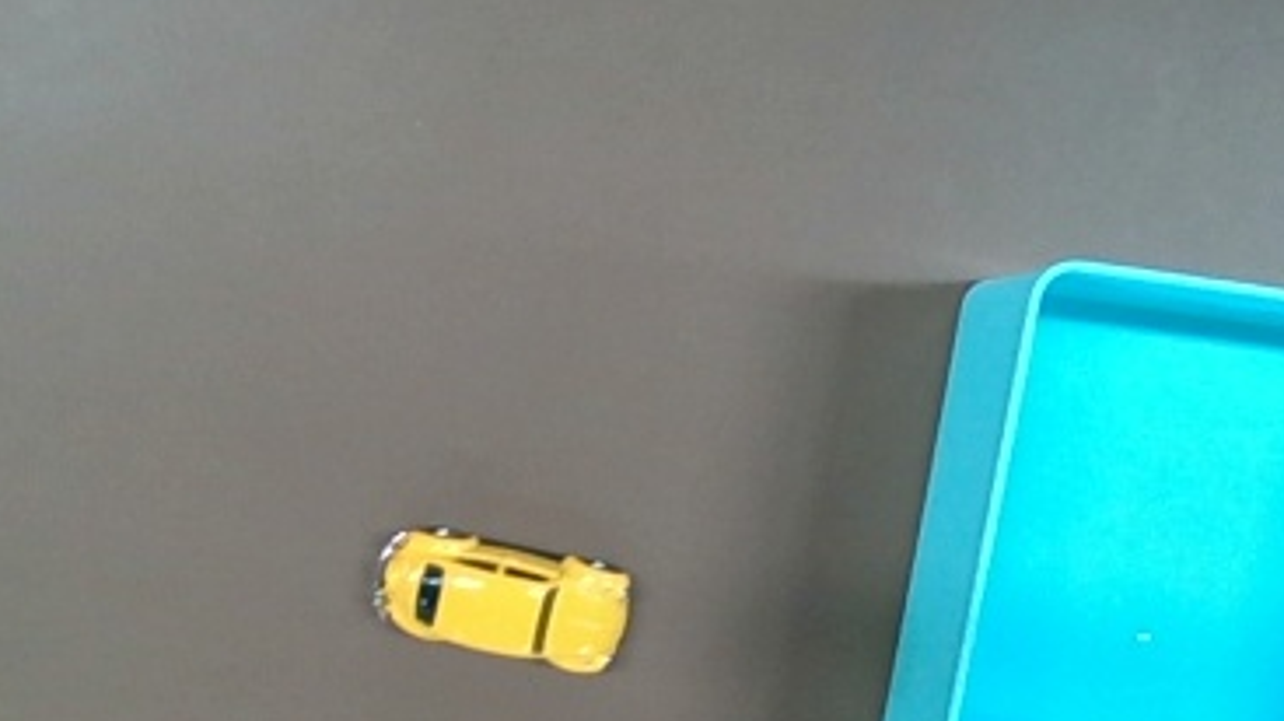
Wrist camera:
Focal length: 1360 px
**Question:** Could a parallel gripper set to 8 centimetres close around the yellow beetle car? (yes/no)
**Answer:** Yes

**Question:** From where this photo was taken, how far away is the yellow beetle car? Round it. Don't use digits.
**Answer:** Fifty-five centimetres

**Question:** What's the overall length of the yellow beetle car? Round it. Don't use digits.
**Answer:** Ten centimetres

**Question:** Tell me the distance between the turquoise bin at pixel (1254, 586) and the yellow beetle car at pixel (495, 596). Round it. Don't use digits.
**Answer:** Thirty-four centimetres

